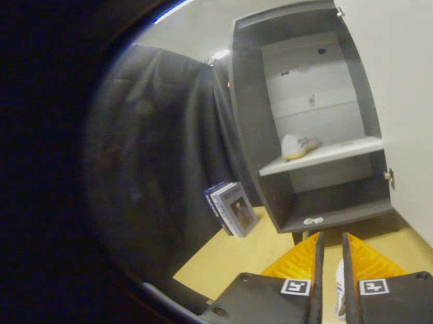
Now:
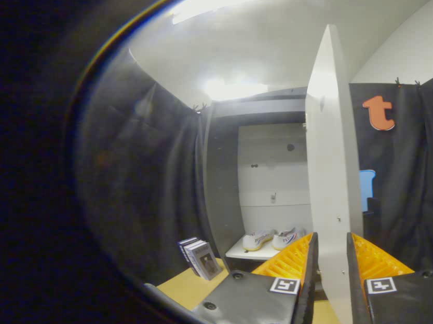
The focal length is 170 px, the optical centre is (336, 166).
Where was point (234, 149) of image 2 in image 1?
[259, 62]
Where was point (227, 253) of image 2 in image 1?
[262, 170]
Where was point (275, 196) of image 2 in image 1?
[313, 98]
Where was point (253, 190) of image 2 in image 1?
[287, 99]
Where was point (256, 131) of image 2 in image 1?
[280, 45]
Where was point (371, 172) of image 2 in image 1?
hidden
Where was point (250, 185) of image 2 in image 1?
[283, 95]
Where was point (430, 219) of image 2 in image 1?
out of view
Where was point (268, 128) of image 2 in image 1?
[293, 40]
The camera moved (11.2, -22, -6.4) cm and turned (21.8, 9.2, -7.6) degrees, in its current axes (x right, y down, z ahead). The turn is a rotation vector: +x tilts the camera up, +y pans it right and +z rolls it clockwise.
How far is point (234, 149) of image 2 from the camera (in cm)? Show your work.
Match in image 1: (259, 62)
Lens distortion: too large to triangulate
Estimated depth ≈ 67.3 cm
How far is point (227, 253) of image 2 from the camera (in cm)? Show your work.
Match in image 1: (262, 170)
Lens distortion: too large to triangulate
Estimated depth ≈ 41.6 cm
